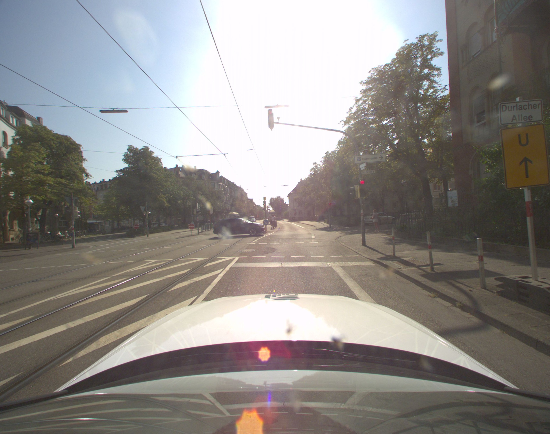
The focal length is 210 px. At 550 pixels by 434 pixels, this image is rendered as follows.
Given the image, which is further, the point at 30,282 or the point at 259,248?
the point at 259,248

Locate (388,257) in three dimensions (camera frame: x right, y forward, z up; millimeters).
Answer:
(3519, 6612, -1322)

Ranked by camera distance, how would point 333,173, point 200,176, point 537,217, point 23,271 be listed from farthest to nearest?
point 200,176
point 333,173
point 23,271
point 537,217

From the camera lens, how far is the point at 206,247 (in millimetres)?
11155

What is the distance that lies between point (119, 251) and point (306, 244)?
1096 centimetres

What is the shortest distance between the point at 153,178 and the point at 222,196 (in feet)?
79.7

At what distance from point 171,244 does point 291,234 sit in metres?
8.91

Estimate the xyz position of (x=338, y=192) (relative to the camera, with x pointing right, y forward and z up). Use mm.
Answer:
(8021, 27613, 3101)

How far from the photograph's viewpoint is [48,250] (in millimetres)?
14851

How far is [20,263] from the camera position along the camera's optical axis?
32.4 feet

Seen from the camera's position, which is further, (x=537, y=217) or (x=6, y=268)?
(x=6, y=268)

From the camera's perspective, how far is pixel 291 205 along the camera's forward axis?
78.4 meters

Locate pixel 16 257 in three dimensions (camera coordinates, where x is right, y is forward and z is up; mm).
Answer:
(-14988, 11748, -2348)

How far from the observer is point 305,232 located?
1872 cm

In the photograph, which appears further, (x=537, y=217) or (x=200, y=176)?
(x=200, y=176)

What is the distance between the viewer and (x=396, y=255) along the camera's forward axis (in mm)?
6768

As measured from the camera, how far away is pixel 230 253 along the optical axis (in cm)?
876

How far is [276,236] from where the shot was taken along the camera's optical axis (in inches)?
623

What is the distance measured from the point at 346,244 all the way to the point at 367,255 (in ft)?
9.68

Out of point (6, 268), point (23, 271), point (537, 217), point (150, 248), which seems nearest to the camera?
point (537, 217)

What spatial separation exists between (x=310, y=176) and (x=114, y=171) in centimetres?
2879

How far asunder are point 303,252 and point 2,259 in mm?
16246

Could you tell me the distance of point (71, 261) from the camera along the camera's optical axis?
375 inches
